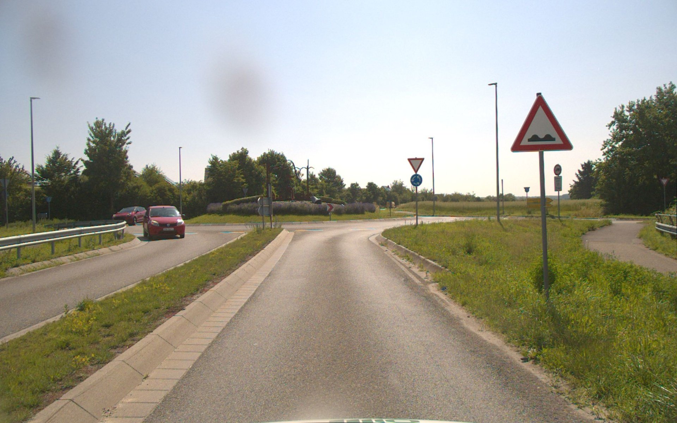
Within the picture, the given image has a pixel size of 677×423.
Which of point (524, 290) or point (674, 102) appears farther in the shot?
point (674, 102)

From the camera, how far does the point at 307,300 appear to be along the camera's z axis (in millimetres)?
7820

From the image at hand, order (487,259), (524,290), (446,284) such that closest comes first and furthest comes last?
(524,290) < (446,284) < (487,259)

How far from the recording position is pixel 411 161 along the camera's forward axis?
2837 centimetres

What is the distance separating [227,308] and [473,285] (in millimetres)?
3723

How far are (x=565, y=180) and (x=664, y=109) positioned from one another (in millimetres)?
28827

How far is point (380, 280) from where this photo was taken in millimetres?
10425

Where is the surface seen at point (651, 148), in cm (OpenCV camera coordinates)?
(3198, -595, 5921)

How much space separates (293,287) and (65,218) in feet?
194

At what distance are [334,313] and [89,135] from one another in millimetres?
63174

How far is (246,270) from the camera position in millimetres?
11064

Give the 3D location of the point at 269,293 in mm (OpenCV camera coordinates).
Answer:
(-1116, 1212, 8471)

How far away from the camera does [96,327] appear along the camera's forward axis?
5.13 meters

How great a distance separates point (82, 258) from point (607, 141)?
58.8m

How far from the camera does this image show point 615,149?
62.4 meters

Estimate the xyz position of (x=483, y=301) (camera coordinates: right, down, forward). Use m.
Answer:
(1.86, 1.18, 7.58)

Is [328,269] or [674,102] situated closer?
[328,269]

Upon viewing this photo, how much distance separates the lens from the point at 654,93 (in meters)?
63.0

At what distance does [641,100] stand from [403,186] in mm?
45726

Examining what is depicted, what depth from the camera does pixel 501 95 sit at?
7607mm

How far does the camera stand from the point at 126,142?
2503 inches

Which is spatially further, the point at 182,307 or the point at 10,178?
the point at 10,178

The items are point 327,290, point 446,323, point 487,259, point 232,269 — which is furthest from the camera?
point 487,259
